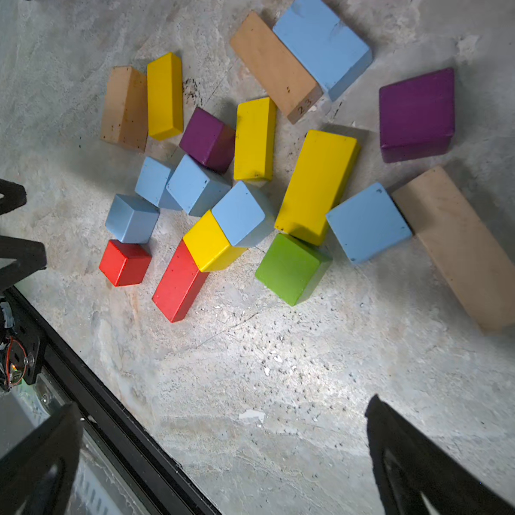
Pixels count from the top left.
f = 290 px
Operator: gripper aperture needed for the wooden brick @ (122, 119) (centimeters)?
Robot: Approximately 3.7 cm.
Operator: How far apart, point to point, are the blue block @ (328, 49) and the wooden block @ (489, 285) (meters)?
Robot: Approximately 0.144 m.
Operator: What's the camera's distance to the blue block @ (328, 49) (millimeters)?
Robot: Approximately 171 mm.
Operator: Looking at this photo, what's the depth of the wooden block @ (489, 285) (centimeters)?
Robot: Approximately 13.3 cm.
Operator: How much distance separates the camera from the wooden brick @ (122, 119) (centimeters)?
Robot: Approximately 24.7 cm.
